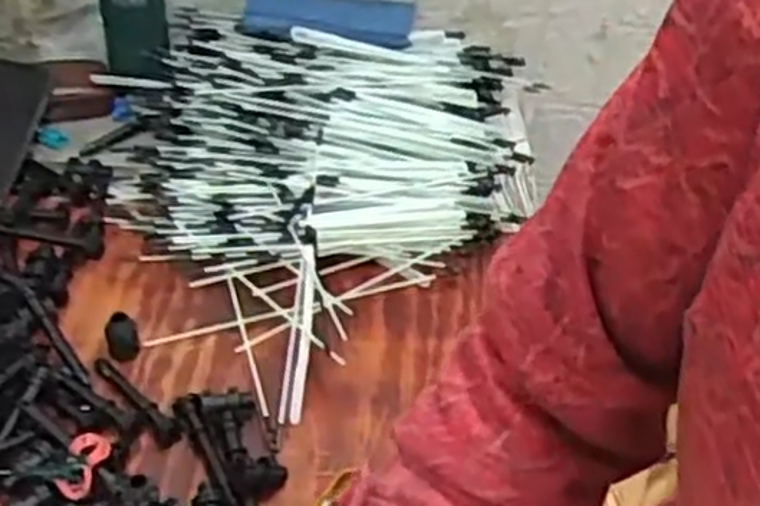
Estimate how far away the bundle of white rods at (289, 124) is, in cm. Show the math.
Edge pixels: (97, 155), (530, 155)
Physical size ≈ 40.7 cm
Size in the image = 530 - 97 = 433 px
Focal length ≈ 1000 px
Depth = focal length · physical size / size in the image = 1000 · 40.7 / 433 = 94.0 cm
